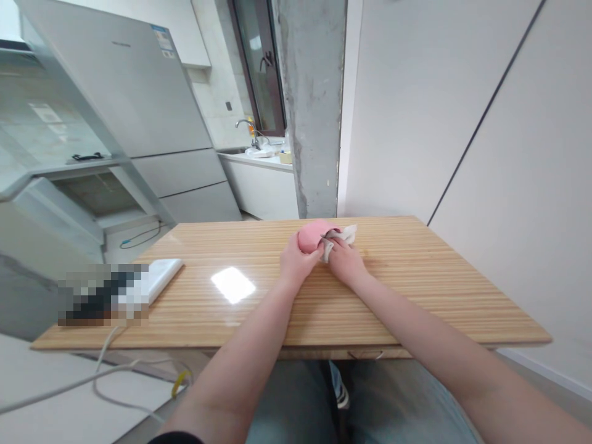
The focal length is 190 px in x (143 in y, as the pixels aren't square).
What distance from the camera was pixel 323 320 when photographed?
342mm

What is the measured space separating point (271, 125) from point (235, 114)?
0.451 metres

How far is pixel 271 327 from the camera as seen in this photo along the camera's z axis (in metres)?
0.298

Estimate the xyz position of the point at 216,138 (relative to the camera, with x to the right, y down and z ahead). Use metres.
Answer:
(-1.009, -1.394, 2.457)

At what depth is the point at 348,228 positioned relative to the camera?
1.458 ft

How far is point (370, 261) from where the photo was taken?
1.533 ft

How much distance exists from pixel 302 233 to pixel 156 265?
40.0 centimetres

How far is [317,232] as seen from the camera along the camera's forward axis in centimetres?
39.1

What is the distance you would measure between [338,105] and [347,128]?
0.105 m

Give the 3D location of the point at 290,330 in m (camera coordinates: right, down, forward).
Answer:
(-0.008, 0.247, 0.333)

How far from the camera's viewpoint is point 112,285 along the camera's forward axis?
0.459 meters

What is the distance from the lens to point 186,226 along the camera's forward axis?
2.277 feet

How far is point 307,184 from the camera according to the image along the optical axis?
2.996 feet

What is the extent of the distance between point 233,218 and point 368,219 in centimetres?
149.4

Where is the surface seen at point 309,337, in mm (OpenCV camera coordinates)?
(23, 254, 320)

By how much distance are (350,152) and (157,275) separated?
0.773 metres

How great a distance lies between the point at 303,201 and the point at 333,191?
25.4cm

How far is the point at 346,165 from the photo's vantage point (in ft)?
2.494
